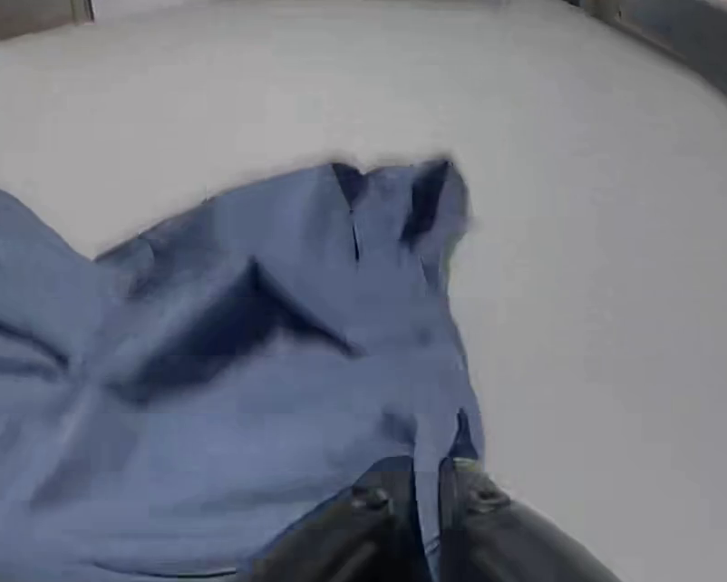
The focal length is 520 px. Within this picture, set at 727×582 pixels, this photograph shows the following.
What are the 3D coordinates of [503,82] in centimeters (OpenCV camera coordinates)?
(15.5, -23.6, 53.4)

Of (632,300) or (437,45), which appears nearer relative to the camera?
(632,300)

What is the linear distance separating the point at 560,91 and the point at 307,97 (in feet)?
0.92

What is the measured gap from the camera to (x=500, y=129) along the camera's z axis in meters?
0.43

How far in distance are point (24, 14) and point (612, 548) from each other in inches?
108.48

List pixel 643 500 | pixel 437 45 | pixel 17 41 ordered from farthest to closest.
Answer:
1. pixel 17 41
2. pixel 437 45
3. pixel 643 500

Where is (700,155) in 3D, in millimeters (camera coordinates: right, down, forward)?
(306, -121, 390)

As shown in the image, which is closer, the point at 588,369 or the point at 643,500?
the point at 643,500

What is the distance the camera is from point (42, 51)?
92.7 centimetres

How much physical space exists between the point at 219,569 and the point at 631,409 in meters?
0.18

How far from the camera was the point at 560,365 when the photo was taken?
0.757 feet

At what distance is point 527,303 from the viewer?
0.27m

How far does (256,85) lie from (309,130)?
165mm

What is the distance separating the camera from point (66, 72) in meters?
0.73

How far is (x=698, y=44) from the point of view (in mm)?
1613

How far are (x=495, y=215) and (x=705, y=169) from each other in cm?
21.9

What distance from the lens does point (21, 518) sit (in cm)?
15.1

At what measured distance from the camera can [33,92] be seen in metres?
0.66

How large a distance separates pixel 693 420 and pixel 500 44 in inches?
24.69

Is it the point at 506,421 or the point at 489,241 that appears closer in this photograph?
the point at 506,421

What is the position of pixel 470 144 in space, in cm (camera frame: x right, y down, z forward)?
(8.8, -12.2, 41.1)

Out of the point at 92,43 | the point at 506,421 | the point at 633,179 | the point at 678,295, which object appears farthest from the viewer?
the point at 92,43

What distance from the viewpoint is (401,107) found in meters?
0.48
